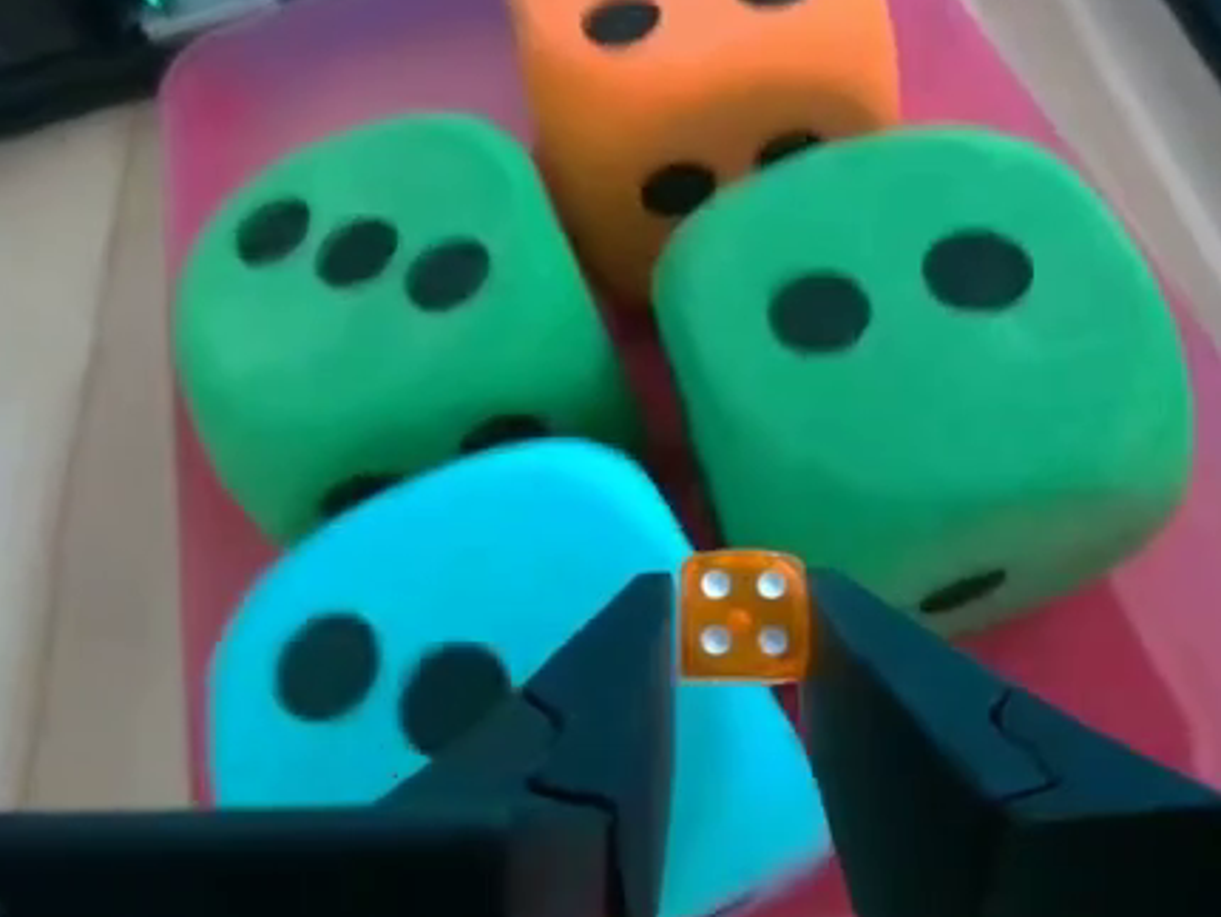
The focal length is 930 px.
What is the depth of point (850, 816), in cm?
8.7
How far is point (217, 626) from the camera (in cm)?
23.9
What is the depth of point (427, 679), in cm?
13.6
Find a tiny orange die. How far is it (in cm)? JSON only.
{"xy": [745, 617], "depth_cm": 10.0}
